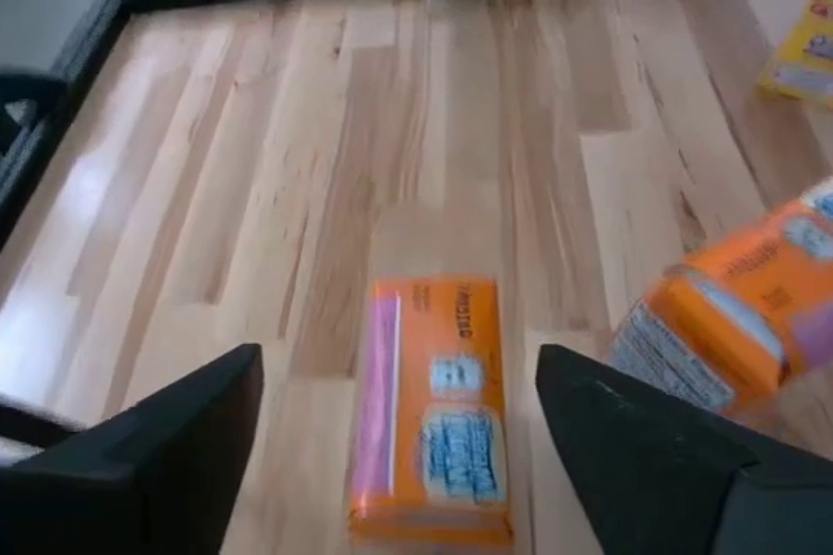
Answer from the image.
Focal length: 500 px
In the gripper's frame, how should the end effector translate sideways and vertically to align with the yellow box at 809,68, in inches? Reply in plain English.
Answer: The in-plane displacement from the gripper axis to the yellow box at 809,68 amounts to 10.1 in to the right and 2.9 in up.
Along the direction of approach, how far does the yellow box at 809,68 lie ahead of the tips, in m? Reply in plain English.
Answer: Along the tool axis, the yellow box at 809,68 sits beyond the tool tip by 0.227 m.
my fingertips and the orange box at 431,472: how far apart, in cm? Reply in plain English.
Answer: Measured at the fingertips, my distance to the orange box at 431,472 is 2.8 cm.
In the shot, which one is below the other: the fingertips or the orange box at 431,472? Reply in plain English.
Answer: The orange box at 431,472 appears below the fingertips in the shot.
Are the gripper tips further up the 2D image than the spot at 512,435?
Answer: Yes.
